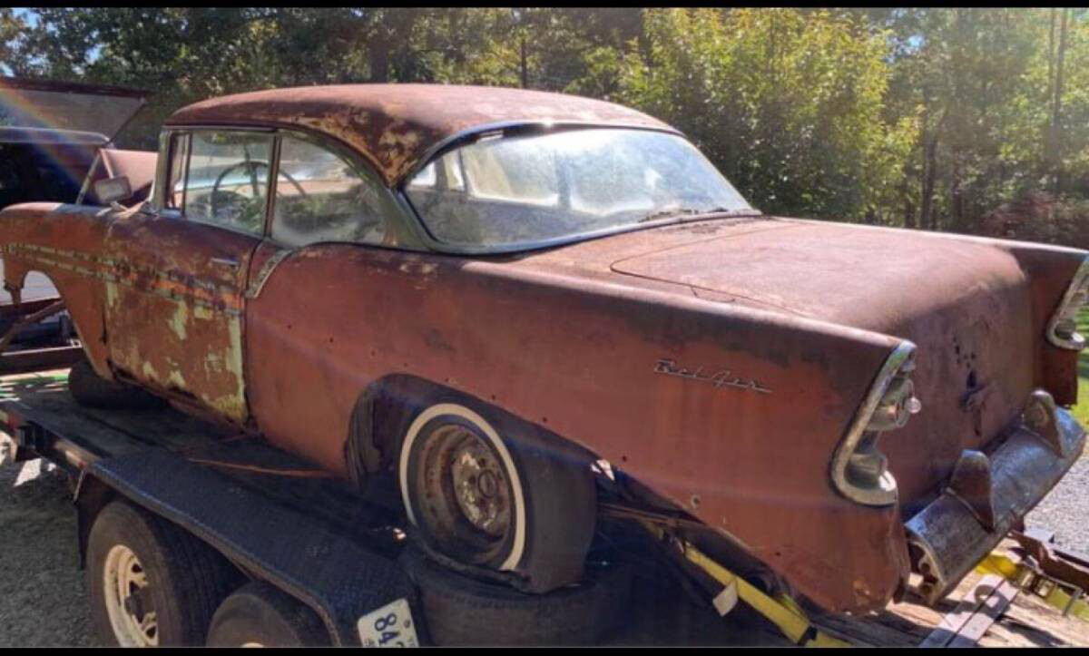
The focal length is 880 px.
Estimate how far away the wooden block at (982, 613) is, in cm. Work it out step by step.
Edges: (1006, 581), (949, 647)
Real size ≈ 27.8 cm
Size in the image = sqrt((1006 - 949)^2 + (647 - 581)^2) = 87 px
Distance from the camera = focal length * real size / size in the image = 880 * 27.8 / 87 = 281.2 cm
